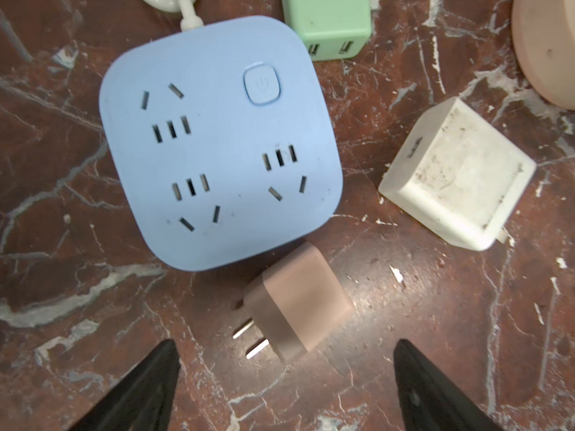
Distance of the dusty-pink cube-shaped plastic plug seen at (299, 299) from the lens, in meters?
0.128 m.
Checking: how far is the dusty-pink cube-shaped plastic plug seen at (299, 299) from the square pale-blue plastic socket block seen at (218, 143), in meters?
0.081 m.
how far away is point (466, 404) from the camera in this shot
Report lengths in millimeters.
65 mm.
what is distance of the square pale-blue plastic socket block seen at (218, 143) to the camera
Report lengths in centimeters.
11.3 cm.
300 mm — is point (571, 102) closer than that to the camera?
Yes.
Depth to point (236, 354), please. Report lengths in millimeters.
152 mm.
